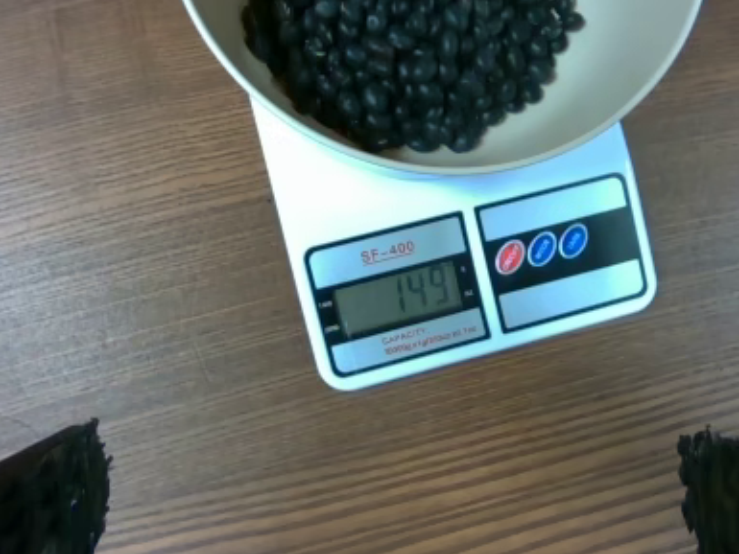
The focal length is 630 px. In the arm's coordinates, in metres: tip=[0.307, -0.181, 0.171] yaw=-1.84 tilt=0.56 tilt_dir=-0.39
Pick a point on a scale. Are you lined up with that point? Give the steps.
Scale: pixel (453, 265)
Going straight down, the gripper lands at: (377, 365)
Gap right in the picture: about 0.032 m
Gap up in the picture: about 0.042 m
Picture right, in the arm's axes = (cos(yaw), sin(yaw)) = (cos(-1.84), sin(-1.84)) = (-0.266, -0.964)
Picture up, in the arm's axes = (-sin(yaw), cos(yaw)) = (0.964, -0.266)
Move = gap right * picture right + gap up * picture up = 0.032 * (-0.266, -0.964) + 0.042 * (0.964, -0.266) = (0.032, -0.042) m
Target = tip + move = (0.307, -0.181) + (0.032, -0.042) = (0.339, -0.223) m
Length of the move = sqrt(0.032^2 + (-0.042)^2) = 0.053 m
Lined up (within 0.02 m)? 0.053 >= 0.02, so no
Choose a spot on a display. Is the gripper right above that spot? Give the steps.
Display: pixel (384, 301)
Going straight down, the gripper lands at: (377, 365)
Gap right in the picture: about 0.003 m
Gap up in the picture: about 0.027 m
Picture right, in the arm's axes = (cos(yaw), sin(yaw)) = (cos(-1.84), sin(-1.84)) = (-0.266, -0.964)
Picture up, in the arm's axes = (-sin(yaw), cos(yaw)) = (0.964, -0.266)
Move = gap right * picture right + gap up * picture up = 0.003 * (-0.266, -0.964) + 0.027 * (0.964, -0.266) = (0.025, -0.010) m
Target = tip + move = (0.307, -0.181) + (0.025, -0.010) = (0.332, -0.191) m
Length of the move = sqrt(0.025^2 + (-0.010)^2) = 0.027 m
Lined up (within 0.02 m)? 0.027 >= 0.02, so no
